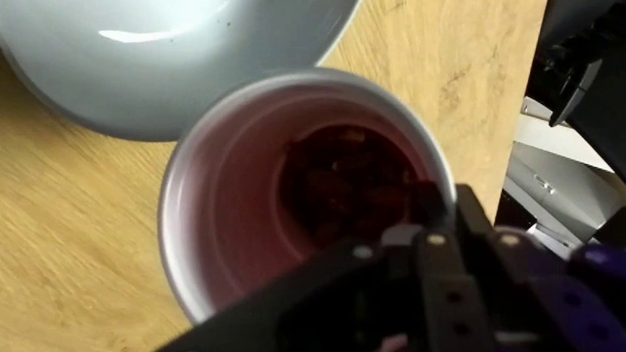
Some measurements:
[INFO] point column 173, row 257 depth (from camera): 0.177 m.
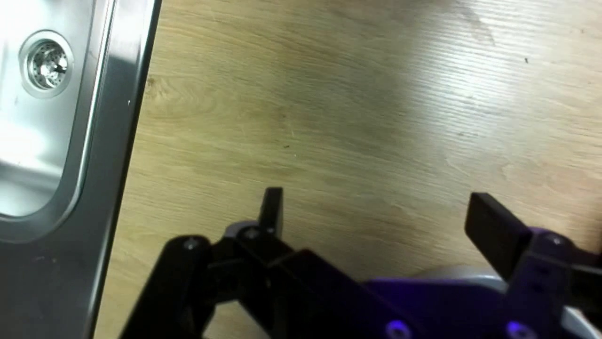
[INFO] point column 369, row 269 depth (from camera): 0.327 m.
